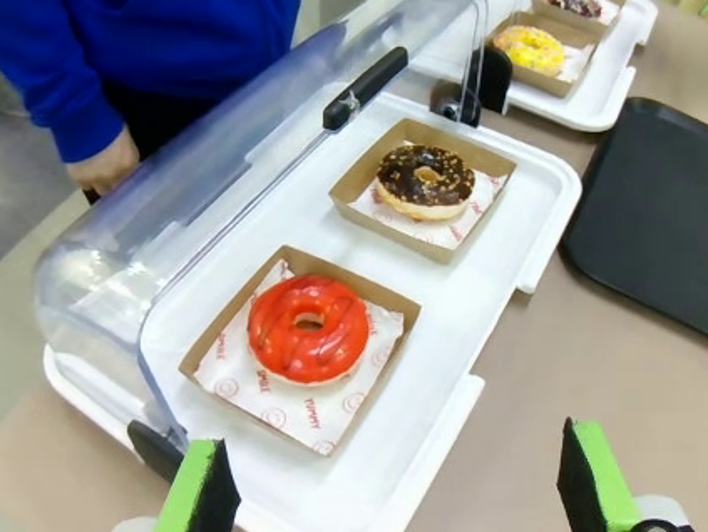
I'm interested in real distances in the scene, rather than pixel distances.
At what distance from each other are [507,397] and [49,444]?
359 millimetres

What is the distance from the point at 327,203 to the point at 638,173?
355 mm

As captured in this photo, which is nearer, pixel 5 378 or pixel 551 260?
pixel 551 260

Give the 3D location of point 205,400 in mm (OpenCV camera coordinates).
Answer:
(-112, 102, 441)

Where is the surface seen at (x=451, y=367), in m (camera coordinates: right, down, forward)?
(0.076, 0.079, 0.465)

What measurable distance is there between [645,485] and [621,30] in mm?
720

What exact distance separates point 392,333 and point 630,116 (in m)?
0.459

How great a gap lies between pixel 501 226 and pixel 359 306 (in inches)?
7.07

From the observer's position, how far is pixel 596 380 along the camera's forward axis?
1.517ft

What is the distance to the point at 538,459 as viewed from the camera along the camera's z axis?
0.421 metres

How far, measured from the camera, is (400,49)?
393mm

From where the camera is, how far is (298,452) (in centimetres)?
41.9

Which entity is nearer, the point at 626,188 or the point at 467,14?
the point at 467,14

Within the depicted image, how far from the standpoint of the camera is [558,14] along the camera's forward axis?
2.667ft

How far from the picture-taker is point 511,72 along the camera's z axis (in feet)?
2.143

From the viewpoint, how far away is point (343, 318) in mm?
451

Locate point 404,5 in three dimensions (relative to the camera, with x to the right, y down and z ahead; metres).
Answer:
(0.042, -0.217, 0.473)

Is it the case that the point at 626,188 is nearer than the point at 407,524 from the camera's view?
No

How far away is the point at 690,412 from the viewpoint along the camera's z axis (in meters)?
0.443

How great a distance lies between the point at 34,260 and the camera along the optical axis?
1.747 m

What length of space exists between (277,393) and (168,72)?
0.428 meters

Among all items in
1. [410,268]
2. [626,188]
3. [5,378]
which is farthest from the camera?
[5,378]

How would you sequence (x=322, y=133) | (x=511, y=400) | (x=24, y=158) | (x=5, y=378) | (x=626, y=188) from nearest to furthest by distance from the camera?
1. (x=322, y=133)
2. (x=511, y=400)
3. (x=626, y=188)
4. (x=5, y=378)
5. (x=24, y=158)
